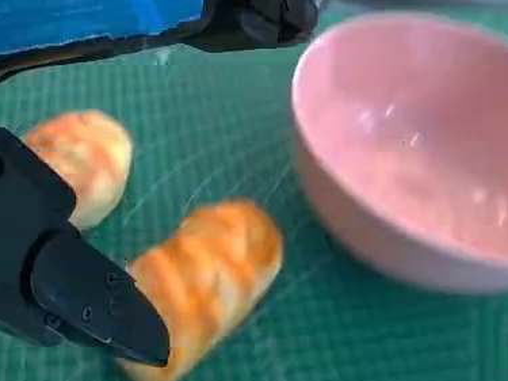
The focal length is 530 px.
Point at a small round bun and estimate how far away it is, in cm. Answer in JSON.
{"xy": [83, 162], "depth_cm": 31.7}
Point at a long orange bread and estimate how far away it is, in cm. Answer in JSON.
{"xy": [201, 284], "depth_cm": 27.8}
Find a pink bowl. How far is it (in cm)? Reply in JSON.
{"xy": [465, 179], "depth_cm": 36.5}
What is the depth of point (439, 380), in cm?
29.0
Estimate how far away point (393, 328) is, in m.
0.308
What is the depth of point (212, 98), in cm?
42.9
